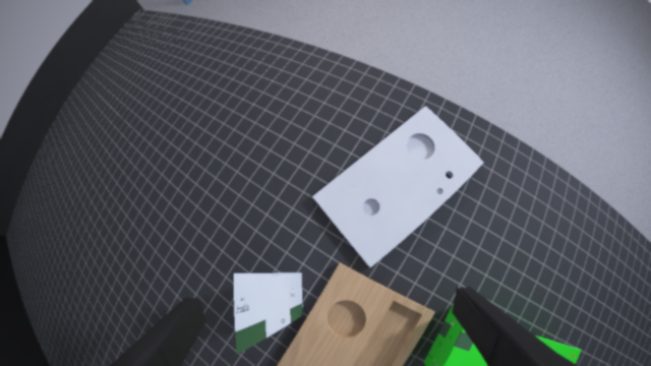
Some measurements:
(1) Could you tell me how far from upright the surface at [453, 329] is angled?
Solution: 0°
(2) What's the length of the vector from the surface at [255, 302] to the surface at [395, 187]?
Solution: 17.8 centimetres
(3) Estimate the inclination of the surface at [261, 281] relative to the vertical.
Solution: 0°
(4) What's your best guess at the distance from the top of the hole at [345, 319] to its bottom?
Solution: 0.9 centimetres
